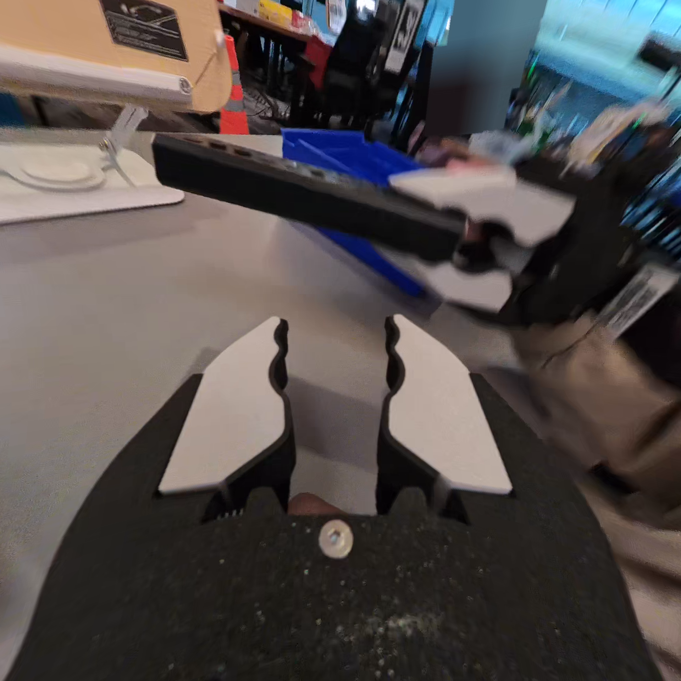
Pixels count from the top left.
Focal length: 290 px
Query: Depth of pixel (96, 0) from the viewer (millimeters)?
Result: 245 mm
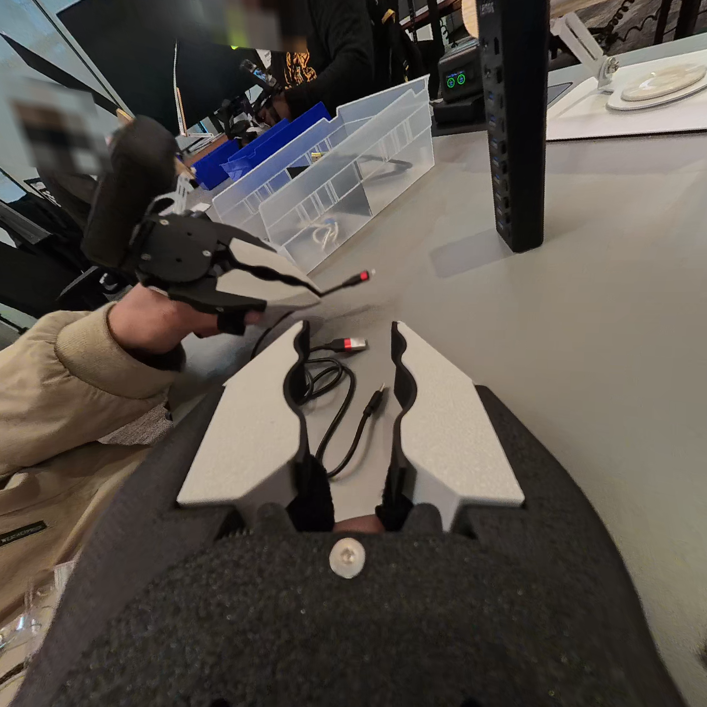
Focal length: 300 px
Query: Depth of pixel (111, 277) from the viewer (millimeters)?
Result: 1481 mm
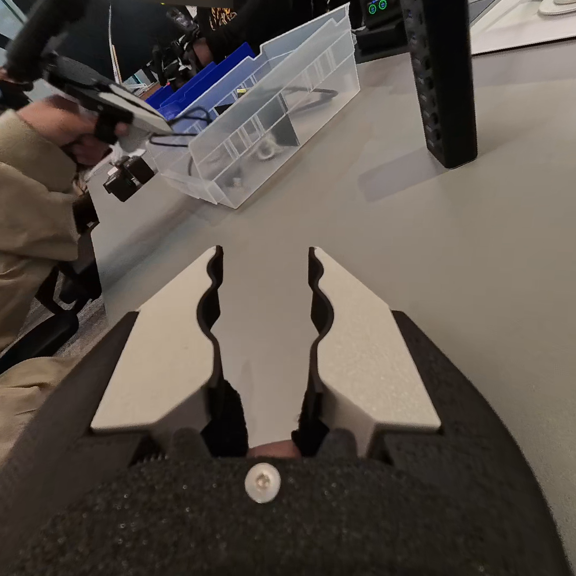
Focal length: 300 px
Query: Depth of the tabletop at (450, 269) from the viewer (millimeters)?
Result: 198 mm
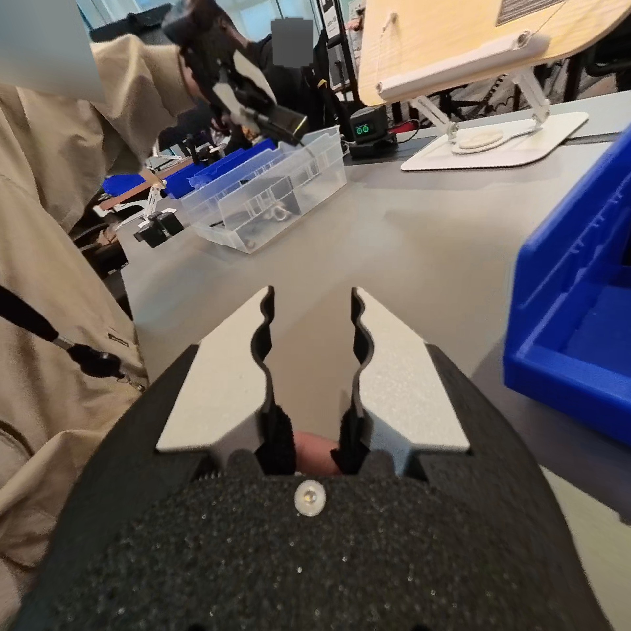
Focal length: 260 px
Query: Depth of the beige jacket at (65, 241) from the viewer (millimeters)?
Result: 318 mm
